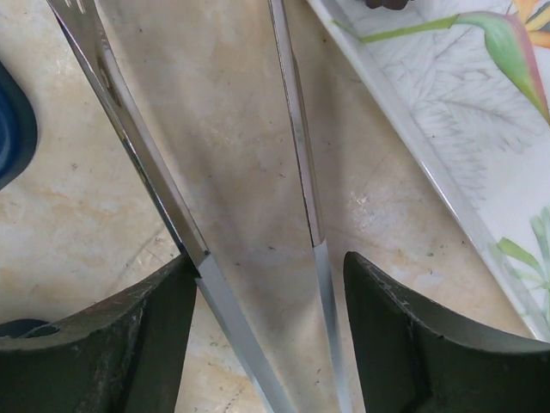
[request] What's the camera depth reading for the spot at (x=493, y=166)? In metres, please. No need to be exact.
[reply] Approximately 0.14 m.
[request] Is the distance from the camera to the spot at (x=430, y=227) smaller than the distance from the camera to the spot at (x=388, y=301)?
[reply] nope
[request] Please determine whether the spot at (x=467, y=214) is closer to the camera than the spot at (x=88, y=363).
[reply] nope
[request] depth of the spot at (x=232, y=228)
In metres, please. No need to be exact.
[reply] Close to 0.15 m.
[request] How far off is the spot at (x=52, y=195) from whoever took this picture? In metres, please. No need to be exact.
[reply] The spot at (x=52, y=195) sits about 0.15 m away.
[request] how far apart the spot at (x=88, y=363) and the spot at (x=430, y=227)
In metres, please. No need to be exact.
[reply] Estimated: 0.13 m.
